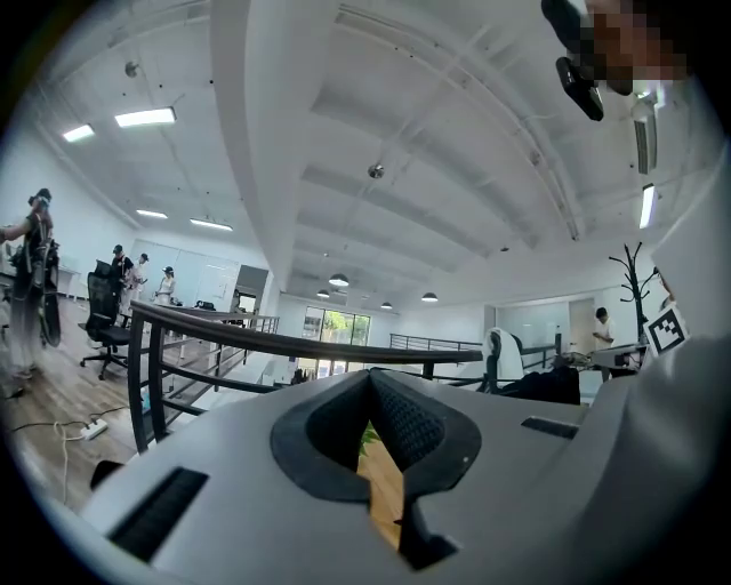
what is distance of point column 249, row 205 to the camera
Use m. 1.54 m.
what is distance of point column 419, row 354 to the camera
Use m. 0.91 m.
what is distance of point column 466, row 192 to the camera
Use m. 2.62 m.
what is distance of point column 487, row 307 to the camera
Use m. 4.89 m.
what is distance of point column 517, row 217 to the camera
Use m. 2.91 m.
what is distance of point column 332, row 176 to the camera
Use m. 2.90 m.
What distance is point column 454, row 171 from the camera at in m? 2.37 m.
